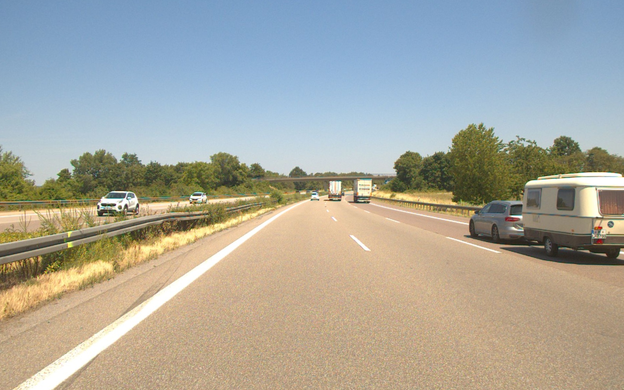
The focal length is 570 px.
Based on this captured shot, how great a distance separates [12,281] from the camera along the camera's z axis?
9.53 m

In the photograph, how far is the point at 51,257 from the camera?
10.5 m

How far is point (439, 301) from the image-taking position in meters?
8.38

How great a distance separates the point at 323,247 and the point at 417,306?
9078 mm

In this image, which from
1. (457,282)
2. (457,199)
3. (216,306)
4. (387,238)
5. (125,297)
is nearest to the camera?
(216,306)

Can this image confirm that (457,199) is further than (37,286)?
Yes

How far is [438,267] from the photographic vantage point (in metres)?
12.5

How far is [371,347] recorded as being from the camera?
575 cm

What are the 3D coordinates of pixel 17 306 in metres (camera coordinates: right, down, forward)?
(-3.81, 1.37, 7.47)

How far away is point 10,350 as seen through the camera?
5.55 m

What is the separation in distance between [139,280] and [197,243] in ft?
26.2

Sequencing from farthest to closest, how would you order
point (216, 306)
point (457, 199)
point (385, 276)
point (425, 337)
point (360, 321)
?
1. point (457, 199)
2. point (385, 276)
3. point (216, 306)
4. point (360, 321)
5. point (425, 337)

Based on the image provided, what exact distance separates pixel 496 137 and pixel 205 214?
41546 mm

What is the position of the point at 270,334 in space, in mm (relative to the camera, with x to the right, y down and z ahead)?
(-458, 1465, 6309)

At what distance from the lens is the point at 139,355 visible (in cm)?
545

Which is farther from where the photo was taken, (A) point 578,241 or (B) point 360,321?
(A) point 578,241

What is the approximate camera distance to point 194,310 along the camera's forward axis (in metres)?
7.62

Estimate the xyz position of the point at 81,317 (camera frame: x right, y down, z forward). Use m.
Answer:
(-2.86, 1.45, 7.15)

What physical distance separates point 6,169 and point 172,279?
1898 inches

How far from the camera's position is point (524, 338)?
6317mm

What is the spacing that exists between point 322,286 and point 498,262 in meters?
5.87

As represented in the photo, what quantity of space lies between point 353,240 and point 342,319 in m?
12.4

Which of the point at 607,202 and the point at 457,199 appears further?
the point at 457,199
